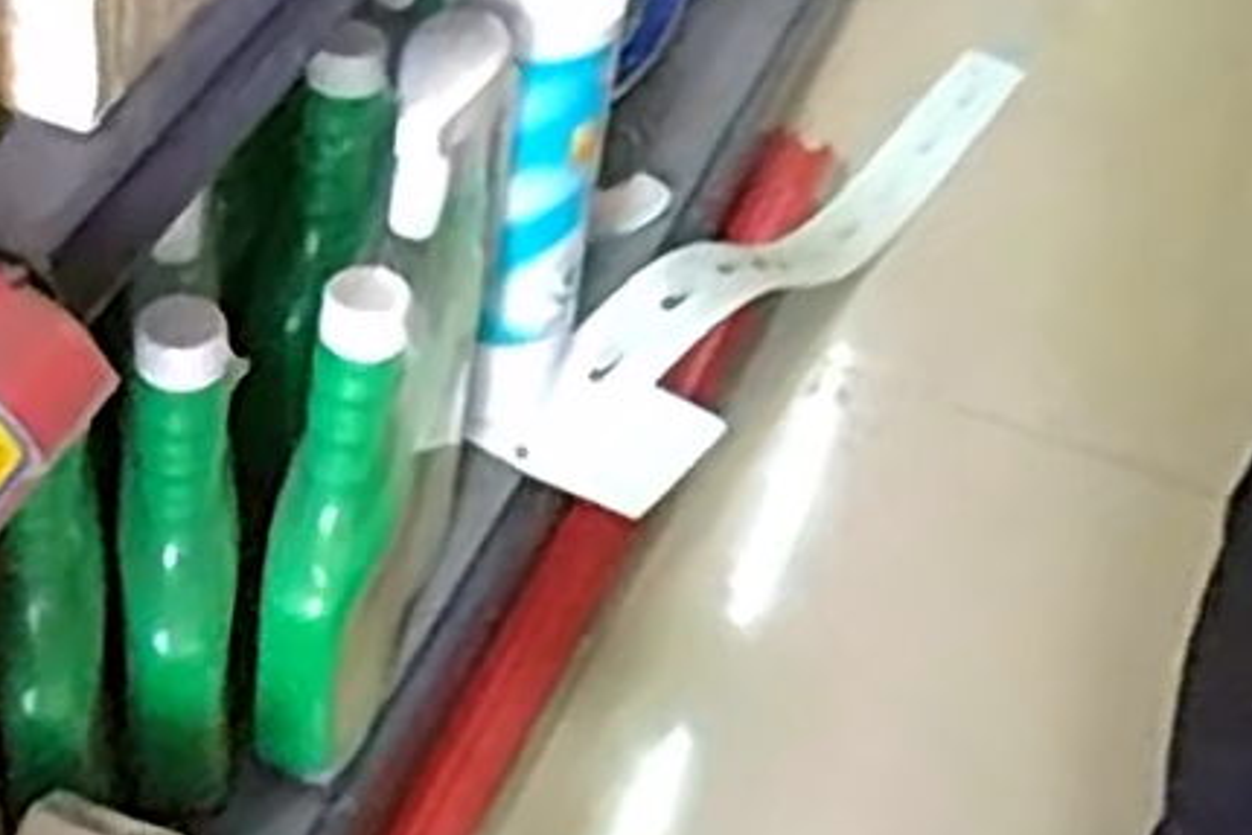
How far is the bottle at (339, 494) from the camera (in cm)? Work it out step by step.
Opposite edges: (393, 270), (281, 775)
Actual span ≈ 20.0 cm
Apparent span = sqrt((393 - 281)^2 + (775 - 270)^2) = 517 px
Focal length ≈ 2000 px
Depth = focal length * actual span / apparent span = 2000 * 20.0 / 517 = 77.4 cm
